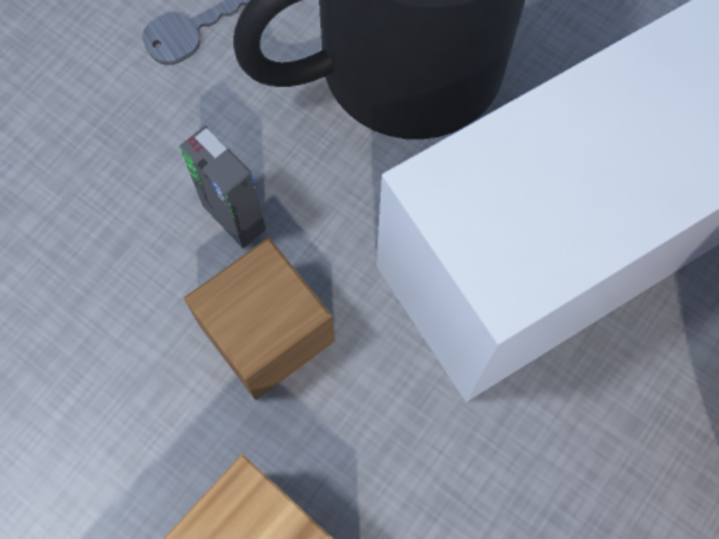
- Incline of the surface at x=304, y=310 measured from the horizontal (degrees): 0
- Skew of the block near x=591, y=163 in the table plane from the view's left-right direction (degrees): 32
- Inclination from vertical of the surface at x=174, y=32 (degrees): 90
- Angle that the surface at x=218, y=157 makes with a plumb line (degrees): 90
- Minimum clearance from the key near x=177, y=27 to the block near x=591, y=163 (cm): 12.4
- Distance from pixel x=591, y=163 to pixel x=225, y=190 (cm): 12.3
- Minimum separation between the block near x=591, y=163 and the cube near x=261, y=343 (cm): 3.0
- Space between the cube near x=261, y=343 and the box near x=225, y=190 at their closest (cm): 1.5
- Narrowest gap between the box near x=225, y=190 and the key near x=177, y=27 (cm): 6.3
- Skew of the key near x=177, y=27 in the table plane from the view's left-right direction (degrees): 33
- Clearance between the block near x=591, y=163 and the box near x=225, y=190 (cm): 4.7
